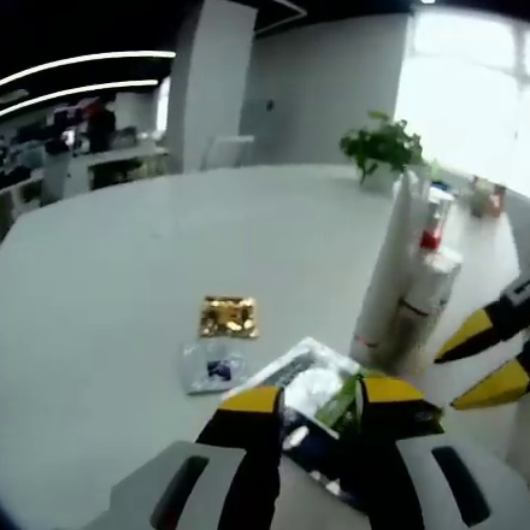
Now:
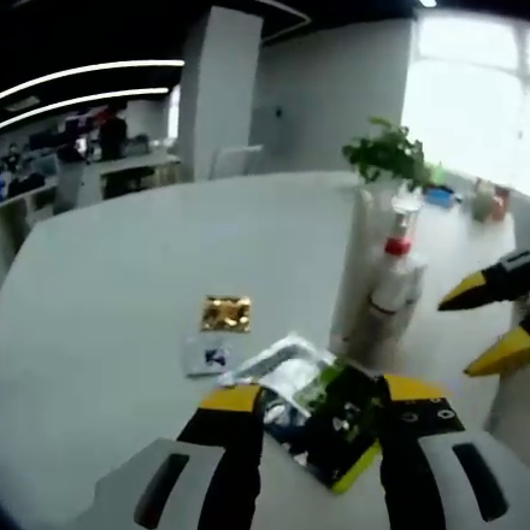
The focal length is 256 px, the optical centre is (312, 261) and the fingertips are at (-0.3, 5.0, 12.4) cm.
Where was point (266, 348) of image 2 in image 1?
[278, 358]
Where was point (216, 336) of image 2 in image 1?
[218, 343]
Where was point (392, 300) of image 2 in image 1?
[426, 300]
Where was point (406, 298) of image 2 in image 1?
[440, 298]
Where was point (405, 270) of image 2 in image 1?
[444, 267]
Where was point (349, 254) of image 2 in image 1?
[386, 248]
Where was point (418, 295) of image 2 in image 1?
[449, 296]
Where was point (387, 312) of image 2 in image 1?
[421, 314]
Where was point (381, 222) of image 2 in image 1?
[419, 212]
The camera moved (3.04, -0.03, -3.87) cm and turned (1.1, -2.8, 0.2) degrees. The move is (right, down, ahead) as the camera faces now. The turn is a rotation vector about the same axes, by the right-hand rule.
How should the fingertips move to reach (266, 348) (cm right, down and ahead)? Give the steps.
Match in image 1: (278, 358)
Lens distortion: small
With the camera's turn undone = (278, 358) rotated by (-1.1, 2.8, -0.2) degrees = (291, 363)
Parallax in x = 291 − 266 = 25 px
Pixels from centre = 291 − 312 = -21 px
Depth = (focal length × move right − pixels from centre × move ahead) ÷ parallax = (256 × 3.04 − (-21) × (-3.87)) ÷ 25 = (778.24 − 81.27) ÷ 25 = 696.97 ÷ 25 = 27.9 cm
Right of the camera ≈ -5.3 cm
Down from the camera ≈ 10.0 cm
From the fingertips = (right, down, depth) − fingertips = (-5.3, 10.0, 27.9) − (-0.3, 5.0, 12.4) = (-5.0, 5.0, 15.5) cm
Is that point where the fingertips would close? no
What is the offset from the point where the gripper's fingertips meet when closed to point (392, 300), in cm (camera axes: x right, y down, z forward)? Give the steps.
Match in image 1: (426, 300)
Lens distortion: too large to triangulate
Depth ≈ 21.9 cm
Right of the camera ≈ 7.1 cm
Down from the camera ≈ 3.5 cm
From the fingertips = (right, down, depth) − fingertips = (7.1, 3.5, 21.9) − (-0.3, 5.0, 12.4) = (7.4, -1.5, 9.5) cm
Is that point where the fingertips would close? no
